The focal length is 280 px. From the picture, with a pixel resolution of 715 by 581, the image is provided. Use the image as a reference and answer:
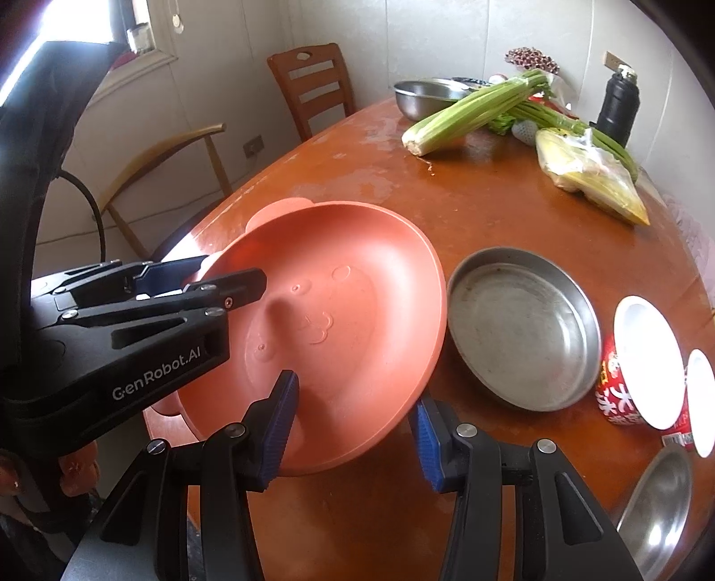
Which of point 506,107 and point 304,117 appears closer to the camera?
point 506,107

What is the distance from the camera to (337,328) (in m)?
0.144

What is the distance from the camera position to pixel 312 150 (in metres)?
0.360

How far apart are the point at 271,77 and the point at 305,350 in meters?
1.299

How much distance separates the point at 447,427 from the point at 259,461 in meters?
0.058

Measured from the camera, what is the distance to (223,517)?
43mm

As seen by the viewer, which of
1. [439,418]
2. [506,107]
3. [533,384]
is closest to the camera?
[439,418]

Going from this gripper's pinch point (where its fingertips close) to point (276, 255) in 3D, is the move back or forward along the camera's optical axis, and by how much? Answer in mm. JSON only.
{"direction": "forward", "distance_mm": 40}

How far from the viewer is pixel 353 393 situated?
4.87 inches

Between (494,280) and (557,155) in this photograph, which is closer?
(494,280)

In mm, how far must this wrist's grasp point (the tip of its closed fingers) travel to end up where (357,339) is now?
22

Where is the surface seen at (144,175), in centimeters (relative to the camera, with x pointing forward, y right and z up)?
(60.5, -64.9, 40.5)

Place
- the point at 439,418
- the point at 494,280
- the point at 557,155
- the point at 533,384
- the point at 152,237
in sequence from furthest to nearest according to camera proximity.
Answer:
1. the point at 152,237
2. the point at 557,155
3. the point at 494,280
4. the point at 533,384
5. the point at 439,418

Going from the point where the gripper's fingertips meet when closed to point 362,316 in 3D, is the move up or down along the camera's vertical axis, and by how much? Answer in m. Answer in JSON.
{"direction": "up", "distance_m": 0.031}

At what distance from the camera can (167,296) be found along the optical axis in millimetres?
88

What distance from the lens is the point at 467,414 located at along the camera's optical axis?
155 mm

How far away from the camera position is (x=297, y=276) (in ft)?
0.546

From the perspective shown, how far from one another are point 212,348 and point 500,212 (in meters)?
0.298

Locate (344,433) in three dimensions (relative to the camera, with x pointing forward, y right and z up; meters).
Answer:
(0.108, -0.003, -0.054)

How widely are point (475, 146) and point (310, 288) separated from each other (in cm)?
38.1

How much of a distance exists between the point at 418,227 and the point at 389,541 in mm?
254

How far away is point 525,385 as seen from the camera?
159 mm

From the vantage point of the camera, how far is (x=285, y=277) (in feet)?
0.548

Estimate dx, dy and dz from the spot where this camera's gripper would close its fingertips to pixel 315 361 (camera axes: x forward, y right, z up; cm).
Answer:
(0.8, -2.0, 0.8)

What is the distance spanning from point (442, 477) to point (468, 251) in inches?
8.23

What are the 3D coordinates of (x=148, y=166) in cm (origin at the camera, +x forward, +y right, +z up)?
(59.0, -62.5, 42.8)

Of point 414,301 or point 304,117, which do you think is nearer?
point 414,301
